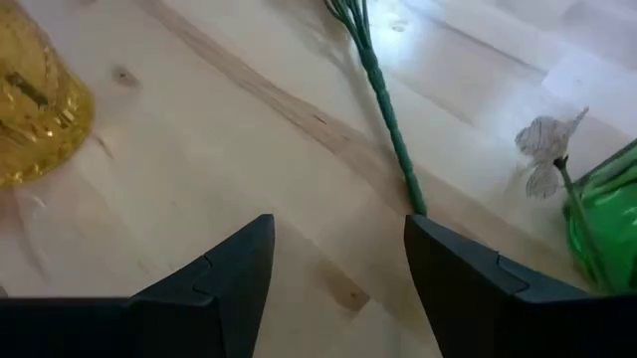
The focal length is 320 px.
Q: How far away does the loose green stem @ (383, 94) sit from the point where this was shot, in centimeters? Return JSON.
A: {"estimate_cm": 15.4}
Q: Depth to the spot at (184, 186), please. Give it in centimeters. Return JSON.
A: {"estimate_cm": 13.6}
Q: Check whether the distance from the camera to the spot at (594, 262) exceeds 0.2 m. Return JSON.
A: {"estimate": false}
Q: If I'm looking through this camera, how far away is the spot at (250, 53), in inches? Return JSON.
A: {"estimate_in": 6.9}
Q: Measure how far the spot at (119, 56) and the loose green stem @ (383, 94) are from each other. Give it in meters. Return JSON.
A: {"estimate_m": 0.143}
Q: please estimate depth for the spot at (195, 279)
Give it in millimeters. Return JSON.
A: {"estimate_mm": 63}
